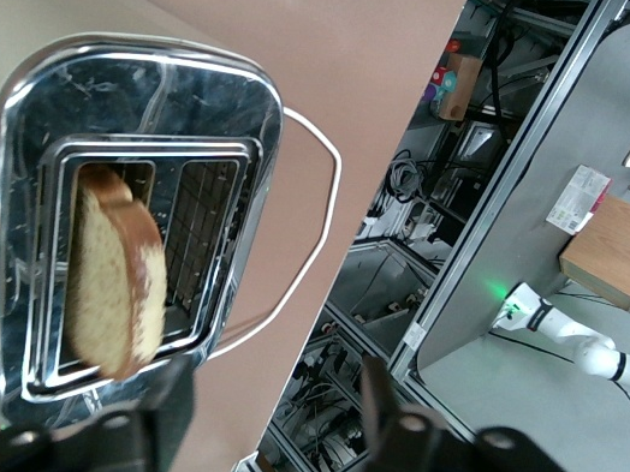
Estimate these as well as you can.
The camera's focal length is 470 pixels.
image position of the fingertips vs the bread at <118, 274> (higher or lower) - Lower
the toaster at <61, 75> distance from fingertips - 5.8 inches
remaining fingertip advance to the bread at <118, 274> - 2.4 inches
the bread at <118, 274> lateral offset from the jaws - Left: 3.2 inches
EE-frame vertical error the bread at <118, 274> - Up: 0.9 inches
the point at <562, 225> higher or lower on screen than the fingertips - Higher
